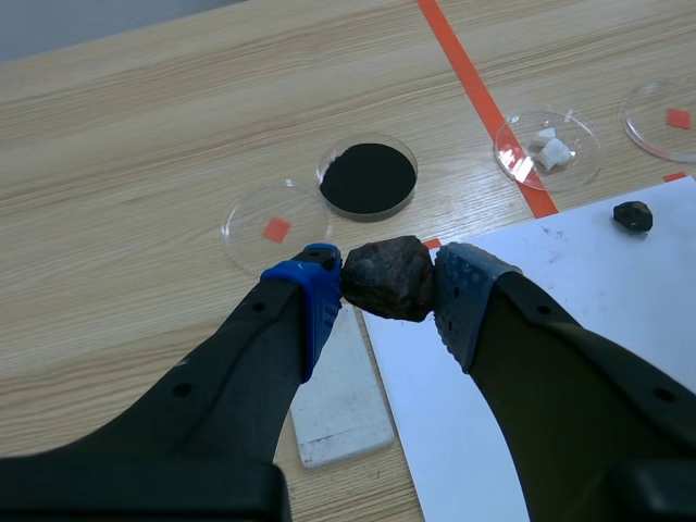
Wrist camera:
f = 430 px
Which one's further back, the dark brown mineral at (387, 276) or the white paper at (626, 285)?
white paper
